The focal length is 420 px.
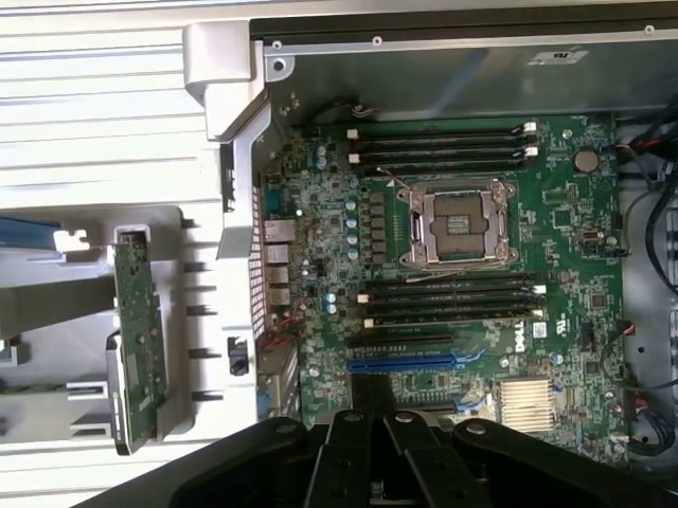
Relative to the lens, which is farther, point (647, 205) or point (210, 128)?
point (647, 205)

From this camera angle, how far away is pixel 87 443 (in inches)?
15.04

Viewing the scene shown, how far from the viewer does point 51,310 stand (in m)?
0.29

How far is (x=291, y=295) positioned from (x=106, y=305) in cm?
16.3

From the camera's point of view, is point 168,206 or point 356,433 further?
point 168,206

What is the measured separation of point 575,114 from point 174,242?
1.214ft

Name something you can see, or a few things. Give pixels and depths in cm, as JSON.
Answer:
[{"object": "motherboard", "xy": [444, 308], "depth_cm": 35.5}]

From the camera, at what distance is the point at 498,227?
0.35m

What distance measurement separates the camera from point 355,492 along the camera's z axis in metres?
0.08

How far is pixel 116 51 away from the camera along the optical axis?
375mm

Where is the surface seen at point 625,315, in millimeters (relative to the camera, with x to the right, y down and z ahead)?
(254, 51, 367)

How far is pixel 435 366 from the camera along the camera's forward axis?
0.36m

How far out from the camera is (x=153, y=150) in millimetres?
377

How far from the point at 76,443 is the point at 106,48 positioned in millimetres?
363

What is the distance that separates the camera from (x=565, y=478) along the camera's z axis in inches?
3.34

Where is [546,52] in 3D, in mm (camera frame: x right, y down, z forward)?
(119, -118, 238)

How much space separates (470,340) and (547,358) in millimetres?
67

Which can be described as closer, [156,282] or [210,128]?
[210,128]
